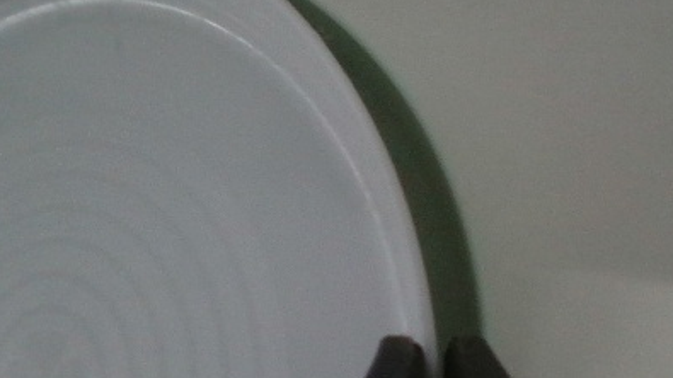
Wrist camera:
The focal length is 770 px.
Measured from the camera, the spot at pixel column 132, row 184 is 0.172 metres away.
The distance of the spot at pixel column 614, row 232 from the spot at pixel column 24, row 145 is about 0.134 metres.
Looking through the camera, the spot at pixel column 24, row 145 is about 0.183 metres away.
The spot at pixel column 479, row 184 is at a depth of 0.173 metres.
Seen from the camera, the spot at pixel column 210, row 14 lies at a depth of 0.175 metres.
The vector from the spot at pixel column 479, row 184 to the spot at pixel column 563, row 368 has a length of 0.044 metres.
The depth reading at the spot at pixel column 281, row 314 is 0.157 metres.
